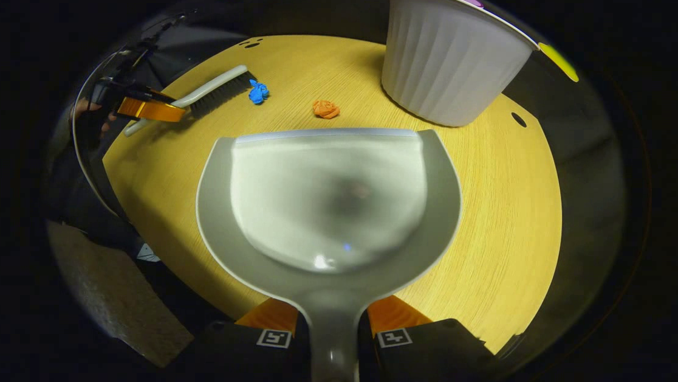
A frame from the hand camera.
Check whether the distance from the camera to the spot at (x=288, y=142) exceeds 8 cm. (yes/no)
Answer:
yes
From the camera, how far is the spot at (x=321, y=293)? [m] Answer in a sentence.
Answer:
From the lens, the spot at (x=321, y=293) is about 0.110 m away.
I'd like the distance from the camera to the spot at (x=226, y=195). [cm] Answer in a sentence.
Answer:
Measured from the camera, the spot at (x=226, y=195) is 16.2 cm away.
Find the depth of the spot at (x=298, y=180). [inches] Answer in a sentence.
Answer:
The camera is separated from the spot at (x=298, y=180) by 6.9 in.
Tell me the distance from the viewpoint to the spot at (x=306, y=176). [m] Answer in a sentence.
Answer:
From the viewpoint of this photo, the spot at (x=306, y=176) is 0.176 m away.
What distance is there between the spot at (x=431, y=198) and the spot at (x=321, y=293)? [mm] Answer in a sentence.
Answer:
The direct distance between the spot at (x=431, y=198) and the spot at (x=321, y=293) works out to 127 mm.
